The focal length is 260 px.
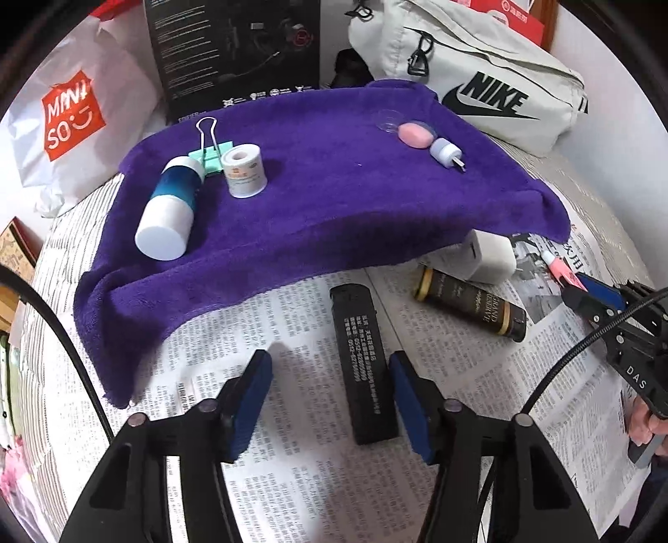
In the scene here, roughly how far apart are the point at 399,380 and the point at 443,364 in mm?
38

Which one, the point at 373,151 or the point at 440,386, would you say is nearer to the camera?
the point at 440,386

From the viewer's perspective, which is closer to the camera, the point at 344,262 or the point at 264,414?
the point at 264,414

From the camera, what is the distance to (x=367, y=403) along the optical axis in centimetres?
10.7

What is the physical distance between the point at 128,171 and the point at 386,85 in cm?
29.9

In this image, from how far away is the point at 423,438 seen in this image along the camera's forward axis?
0.07m

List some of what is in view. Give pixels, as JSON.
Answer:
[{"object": "Miniso shopping bag", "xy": [71, 121]}]

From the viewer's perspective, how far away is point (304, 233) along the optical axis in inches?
4.56

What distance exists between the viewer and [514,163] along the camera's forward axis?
0.537 ft

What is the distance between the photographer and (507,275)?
13.2cm

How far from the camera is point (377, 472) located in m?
0.10

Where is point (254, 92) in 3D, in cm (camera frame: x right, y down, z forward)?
(-9.8, -26.1, 25.4)

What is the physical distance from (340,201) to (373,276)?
61 mm

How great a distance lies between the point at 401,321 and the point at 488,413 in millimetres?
73

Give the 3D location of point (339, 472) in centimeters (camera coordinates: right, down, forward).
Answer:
(0.5, 8.4, 9.7)

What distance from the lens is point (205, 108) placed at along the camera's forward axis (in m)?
0.25

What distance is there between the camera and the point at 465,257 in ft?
0.48

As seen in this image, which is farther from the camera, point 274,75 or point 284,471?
point 274,75
